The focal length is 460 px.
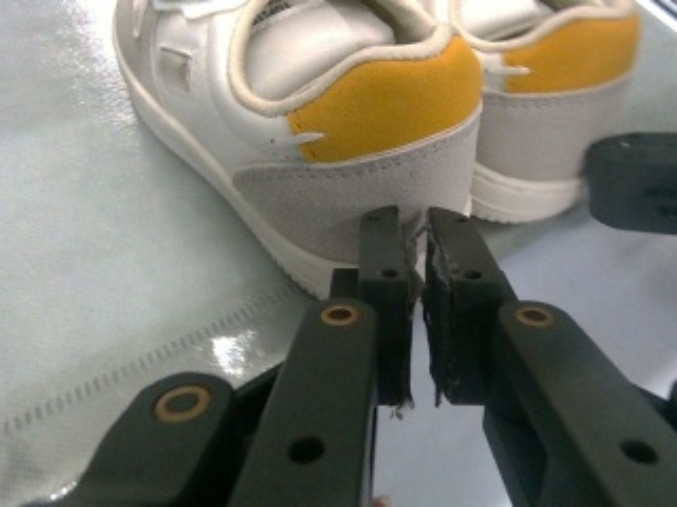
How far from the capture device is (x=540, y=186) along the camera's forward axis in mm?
146

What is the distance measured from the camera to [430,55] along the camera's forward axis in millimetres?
90

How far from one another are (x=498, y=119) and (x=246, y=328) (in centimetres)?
9.8

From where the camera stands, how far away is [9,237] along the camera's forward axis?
0.503 feet

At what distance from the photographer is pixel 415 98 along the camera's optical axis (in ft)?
0.301

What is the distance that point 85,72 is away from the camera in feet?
0.629

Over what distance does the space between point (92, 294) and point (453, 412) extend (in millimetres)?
114

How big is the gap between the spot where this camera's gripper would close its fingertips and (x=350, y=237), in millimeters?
13

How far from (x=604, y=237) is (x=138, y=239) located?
0.550ft

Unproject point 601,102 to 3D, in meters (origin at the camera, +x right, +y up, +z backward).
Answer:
(0.079, 0.046, -0.130)

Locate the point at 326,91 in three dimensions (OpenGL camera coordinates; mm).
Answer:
(-2, 32, -91)

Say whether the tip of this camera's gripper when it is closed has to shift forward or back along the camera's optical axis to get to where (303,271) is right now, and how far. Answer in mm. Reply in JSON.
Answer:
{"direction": "forward", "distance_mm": 23}

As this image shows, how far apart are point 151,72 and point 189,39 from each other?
31 mm

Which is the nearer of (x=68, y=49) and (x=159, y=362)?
(x=159, y=362)

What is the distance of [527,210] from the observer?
0.492ft

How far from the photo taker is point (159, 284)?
0.486ft

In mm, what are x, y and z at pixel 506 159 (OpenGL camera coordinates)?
(53, 30, -141)

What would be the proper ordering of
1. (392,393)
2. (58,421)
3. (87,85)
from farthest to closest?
(87,85) → (58,421) → (392,393)

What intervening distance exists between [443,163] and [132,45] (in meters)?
0.105

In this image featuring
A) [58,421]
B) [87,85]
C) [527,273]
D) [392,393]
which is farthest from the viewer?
[87,85]

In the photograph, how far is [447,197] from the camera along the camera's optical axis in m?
0.109

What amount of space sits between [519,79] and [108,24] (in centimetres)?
17.8

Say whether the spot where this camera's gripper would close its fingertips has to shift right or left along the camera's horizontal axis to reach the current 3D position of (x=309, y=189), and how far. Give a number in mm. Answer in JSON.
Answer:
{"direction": "left", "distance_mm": 21}

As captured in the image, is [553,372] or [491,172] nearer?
[553,372]

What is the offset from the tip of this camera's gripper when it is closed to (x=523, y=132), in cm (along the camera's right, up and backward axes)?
(4.1, 3.2, -2.7)

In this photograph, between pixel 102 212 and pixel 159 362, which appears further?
pixel 102 212

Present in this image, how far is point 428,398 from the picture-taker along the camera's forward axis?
13.4 centimetres
